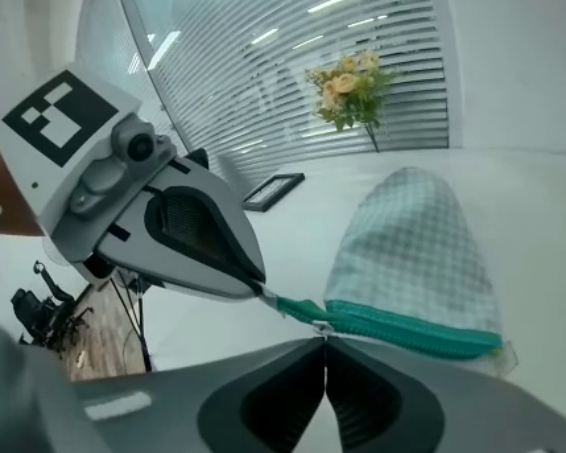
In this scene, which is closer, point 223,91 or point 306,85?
point 306,85

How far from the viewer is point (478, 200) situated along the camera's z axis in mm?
205

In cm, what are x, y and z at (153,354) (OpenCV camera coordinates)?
(-19.6, 17.9, 24.4)

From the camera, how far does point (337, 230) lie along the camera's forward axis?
0.953ft

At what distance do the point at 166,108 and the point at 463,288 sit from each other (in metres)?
1.262

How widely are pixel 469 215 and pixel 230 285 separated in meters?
0.292

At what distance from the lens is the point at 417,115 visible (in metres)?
0.380

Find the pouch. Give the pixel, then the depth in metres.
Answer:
(412, 251), 0.147 metres

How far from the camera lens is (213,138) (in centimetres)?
87.5

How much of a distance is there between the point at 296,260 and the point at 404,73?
479mm

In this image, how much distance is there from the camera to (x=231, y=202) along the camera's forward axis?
15.4 cm

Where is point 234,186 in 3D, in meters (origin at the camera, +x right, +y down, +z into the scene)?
(-0.249, -0.200, 1.019)

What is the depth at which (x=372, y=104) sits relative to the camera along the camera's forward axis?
36.7cm

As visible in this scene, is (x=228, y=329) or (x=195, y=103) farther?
(x=195, y=103)

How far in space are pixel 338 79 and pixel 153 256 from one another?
403 mm

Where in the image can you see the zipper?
[412,328]

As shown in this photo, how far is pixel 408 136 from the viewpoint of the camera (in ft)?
1.390

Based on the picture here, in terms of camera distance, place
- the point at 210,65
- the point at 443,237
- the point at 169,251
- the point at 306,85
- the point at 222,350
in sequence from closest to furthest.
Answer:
the point at 169,251
the point at 443,237
the point at 222,350
the point at 306,85
the point at 210,65

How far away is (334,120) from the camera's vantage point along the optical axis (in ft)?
1.382
